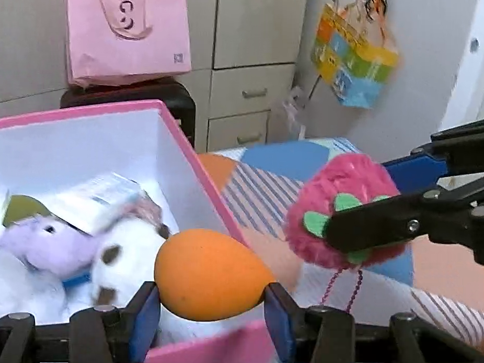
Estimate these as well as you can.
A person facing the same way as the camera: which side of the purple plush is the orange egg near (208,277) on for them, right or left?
right
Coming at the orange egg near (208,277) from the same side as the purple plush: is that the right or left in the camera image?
left
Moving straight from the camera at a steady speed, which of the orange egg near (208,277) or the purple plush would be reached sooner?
the orange egg
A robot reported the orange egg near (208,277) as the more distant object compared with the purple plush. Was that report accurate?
no
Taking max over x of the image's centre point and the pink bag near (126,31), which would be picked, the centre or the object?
the centre
